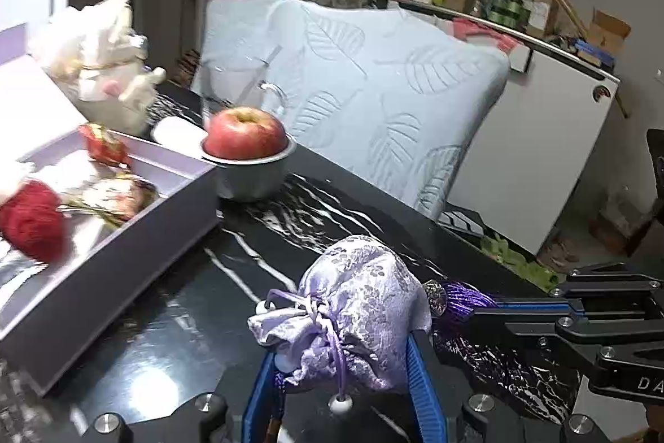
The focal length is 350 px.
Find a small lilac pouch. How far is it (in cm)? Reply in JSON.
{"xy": [356, 308], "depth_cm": 10.6}
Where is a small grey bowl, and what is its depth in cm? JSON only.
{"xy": [240, 178], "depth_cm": 30.1}
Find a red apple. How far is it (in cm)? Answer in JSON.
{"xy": [243, 133], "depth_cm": 28.6}
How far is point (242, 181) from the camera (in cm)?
30.4
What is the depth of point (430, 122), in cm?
46.9
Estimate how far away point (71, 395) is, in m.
0.156
